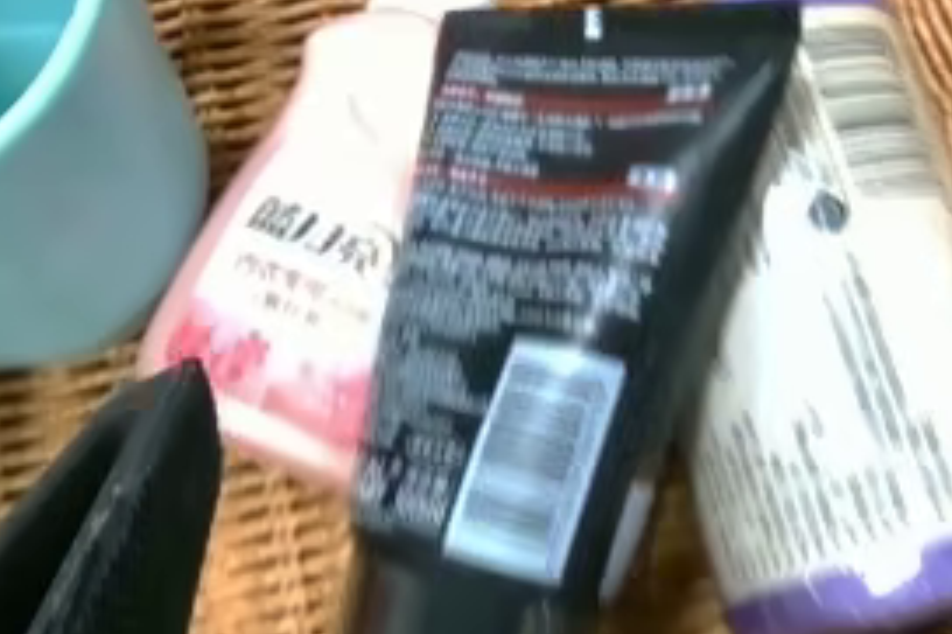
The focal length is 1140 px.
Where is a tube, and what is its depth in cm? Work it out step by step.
Position in the image: (603, 106)
Edges: (385, 314), (690, 393)
Span in pixels = sqrt((690 - 385)**2 + (393 - 314)**2) = 315 px
Physical span ~ 5.1 cm
Depth = focal length * physical span / span in pixels = 1140 * 5.1 / 315 = 18.5 cm
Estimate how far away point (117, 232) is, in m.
0.178
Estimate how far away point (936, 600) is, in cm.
18.0
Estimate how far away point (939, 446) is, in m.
0.183
